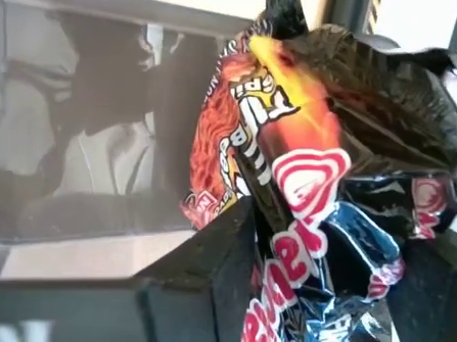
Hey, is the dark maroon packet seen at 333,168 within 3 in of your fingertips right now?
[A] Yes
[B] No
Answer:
[A]
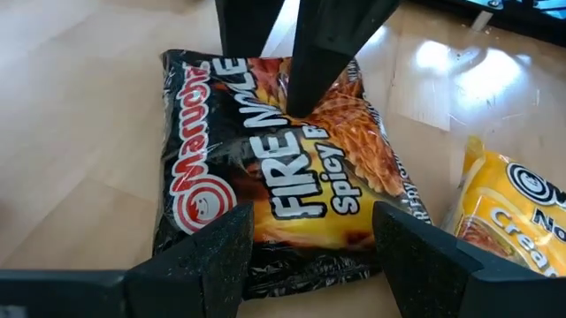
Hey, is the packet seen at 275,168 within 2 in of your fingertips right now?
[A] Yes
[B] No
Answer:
[A]
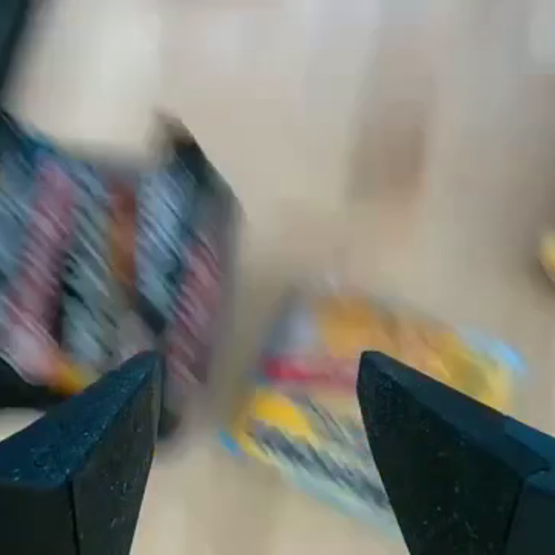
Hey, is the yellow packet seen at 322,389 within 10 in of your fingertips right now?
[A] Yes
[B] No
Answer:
[A]
